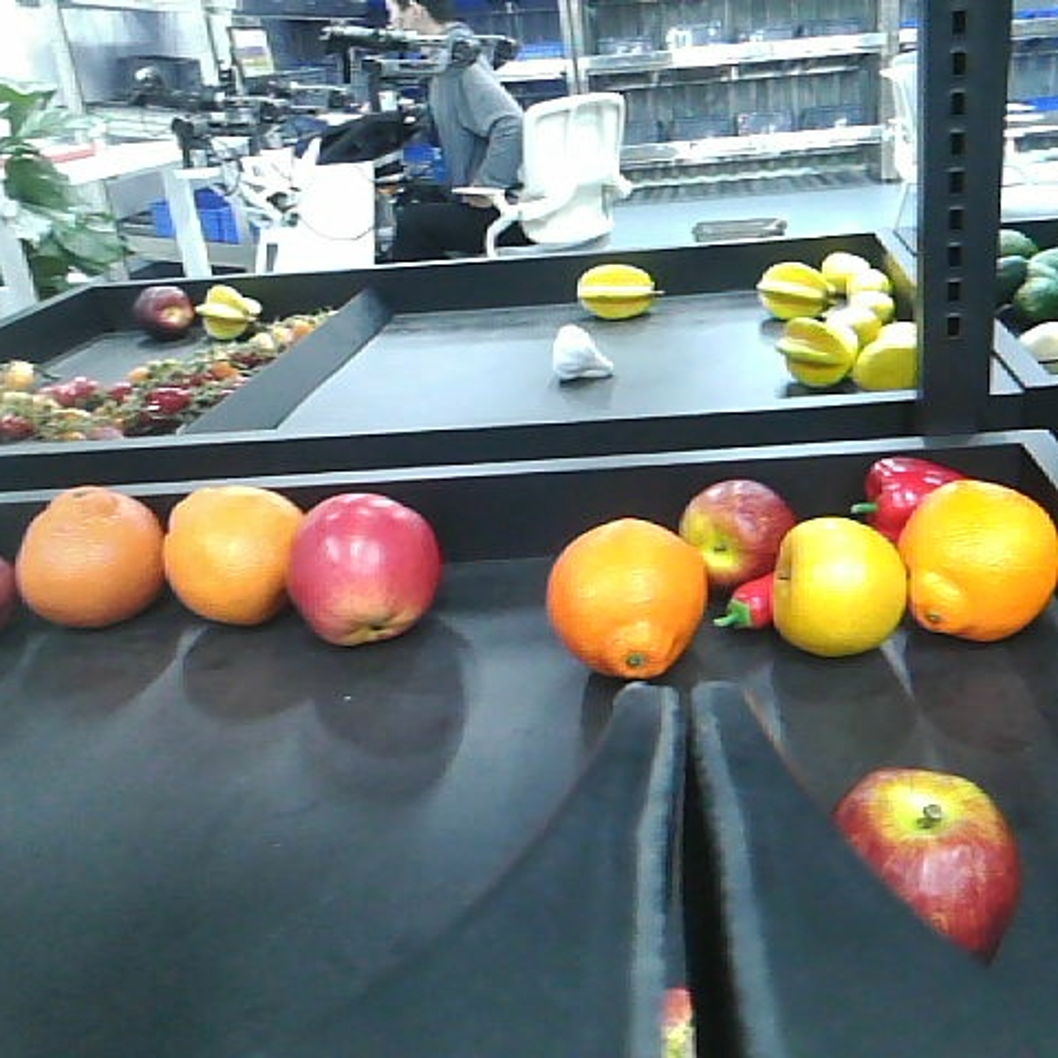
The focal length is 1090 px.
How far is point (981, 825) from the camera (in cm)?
40.6
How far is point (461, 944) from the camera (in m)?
0.070
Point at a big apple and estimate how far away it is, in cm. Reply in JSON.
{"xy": [364, 560], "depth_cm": 67.6}
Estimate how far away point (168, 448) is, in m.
0.903
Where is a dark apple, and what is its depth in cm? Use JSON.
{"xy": [933, 836], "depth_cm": 39.9}
